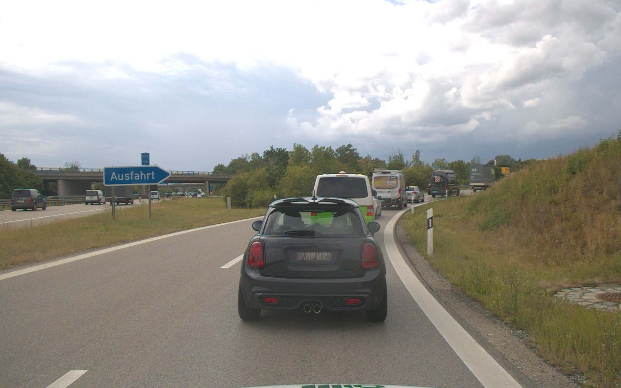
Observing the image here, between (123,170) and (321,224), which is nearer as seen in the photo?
(321,224)

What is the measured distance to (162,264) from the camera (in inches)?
417

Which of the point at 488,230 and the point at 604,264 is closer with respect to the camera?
the point at 604,264

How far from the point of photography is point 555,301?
6657 millimetres

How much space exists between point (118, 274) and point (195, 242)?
5.51 m

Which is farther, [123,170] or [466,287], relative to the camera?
[123,170]

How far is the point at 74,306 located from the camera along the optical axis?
6.96 metres

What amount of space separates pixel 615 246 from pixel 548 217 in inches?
218

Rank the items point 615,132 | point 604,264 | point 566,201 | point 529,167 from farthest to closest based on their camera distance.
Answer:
point 529,167, point 615,132, point 566,201, point 604,264

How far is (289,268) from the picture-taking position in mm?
5773

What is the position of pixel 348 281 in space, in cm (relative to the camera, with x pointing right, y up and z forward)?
(36, -93, 566)

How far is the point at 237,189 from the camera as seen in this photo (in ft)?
198

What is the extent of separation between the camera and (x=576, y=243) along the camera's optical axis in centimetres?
1222

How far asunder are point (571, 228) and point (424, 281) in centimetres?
674

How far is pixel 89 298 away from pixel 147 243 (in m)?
7.12

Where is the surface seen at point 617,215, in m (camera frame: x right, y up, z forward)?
(7.14, -0.55, 12.35)

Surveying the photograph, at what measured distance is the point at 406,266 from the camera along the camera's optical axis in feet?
34.6

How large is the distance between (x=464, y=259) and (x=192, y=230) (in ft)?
34.9

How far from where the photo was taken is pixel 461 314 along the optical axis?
6.51 m

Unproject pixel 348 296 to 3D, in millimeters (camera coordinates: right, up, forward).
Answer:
(363, -1099, 5675)

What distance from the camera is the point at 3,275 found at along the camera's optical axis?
29.7ft

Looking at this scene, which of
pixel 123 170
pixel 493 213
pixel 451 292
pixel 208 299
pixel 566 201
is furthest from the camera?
pixel 123 170

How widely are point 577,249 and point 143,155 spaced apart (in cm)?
2254
